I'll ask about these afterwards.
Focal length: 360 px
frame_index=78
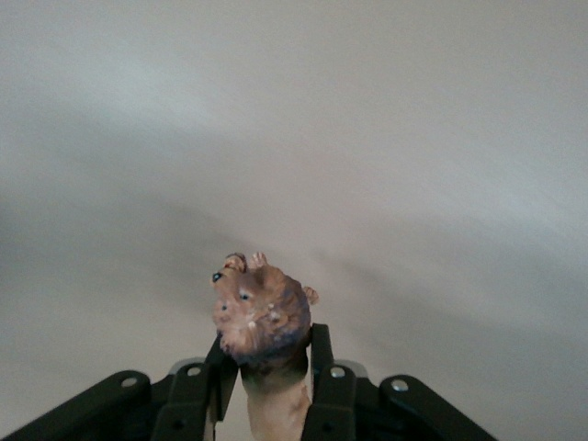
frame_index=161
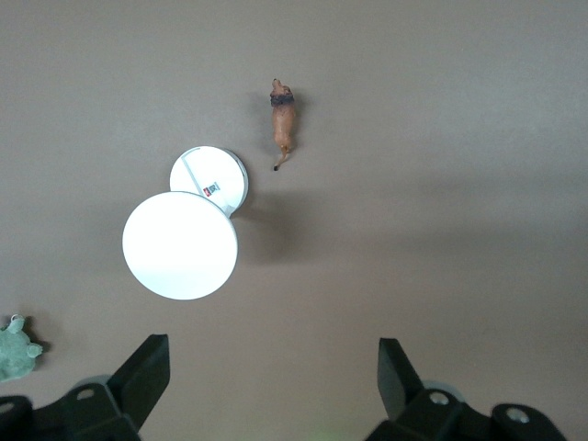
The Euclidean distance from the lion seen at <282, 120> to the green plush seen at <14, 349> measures 62.1 cm.
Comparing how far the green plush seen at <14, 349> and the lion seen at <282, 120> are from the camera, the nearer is the lion.
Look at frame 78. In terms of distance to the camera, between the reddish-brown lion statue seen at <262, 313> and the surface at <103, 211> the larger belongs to the surface at <103, 211>.
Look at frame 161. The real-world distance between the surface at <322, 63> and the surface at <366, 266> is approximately 33.0 cm.
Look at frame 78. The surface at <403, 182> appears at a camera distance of 25.0 cm.
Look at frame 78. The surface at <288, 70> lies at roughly 24.7 cm from the camera.
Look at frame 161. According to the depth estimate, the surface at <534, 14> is 51.5 cm from the camera.
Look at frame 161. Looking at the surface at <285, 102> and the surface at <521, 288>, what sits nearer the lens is the surface at <285, 102>.
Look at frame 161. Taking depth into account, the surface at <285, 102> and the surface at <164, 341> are 40.8 cm apart.
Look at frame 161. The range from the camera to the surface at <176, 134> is 57.1 cm.
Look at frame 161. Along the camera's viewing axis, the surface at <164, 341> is 14.7 cm out.
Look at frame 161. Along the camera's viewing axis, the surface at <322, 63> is 54.1 cm out.
